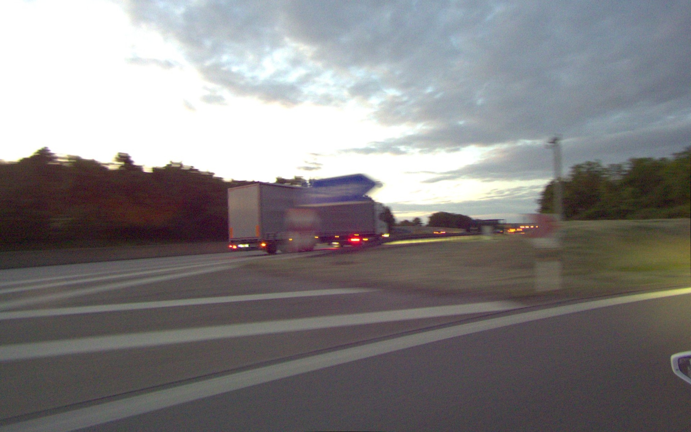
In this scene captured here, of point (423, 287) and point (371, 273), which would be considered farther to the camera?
point (371, 273)

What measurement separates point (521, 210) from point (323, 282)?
4.74 metres

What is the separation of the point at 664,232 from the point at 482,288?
14.3 m

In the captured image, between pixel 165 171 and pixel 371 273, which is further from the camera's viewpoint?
pixel 165 171

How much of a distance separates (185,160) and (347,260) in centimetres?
6755

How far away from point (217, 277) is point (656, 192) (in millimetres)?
82884

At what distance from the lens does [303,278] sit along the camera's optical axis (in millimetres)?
8653

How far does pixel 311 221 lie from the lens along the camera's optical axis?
10269mm

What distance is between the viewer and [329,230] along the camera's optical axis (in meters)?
24.6

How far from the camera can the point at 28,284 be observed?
8617 mm

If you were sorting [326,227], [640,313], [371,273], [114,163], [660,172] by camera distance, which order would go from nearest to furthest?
[640,313], [371,273], [326,227], [114,163], [660,172]

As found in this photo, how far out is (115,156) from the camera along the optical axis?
55.8 metres

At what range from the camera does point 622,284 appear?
8.52 meters

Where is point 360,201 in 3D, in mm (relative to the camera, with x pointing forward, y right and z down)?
(11338, 398, -520)

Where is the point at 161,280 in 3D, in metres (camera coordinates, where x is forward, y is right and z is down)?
(8.67, -4.58, 1.44)

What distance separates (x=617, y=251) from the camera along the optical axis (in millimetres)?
12802

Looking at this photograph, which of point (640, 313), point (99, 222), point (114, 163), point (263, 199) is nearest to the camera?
point (640, 313)

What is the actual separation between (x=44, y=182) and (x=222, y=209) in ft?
146

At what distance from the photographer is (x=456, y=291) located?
697 cm

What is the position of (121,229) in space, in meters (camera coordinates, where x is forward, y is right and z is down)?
(49.28, -31.59, 1.46)

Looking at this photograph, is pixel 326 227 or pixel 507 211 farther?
pixel 326 227

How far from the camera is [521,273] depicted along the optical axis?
10.2 m

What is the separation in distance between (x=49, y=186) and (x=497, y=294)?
6323 cm
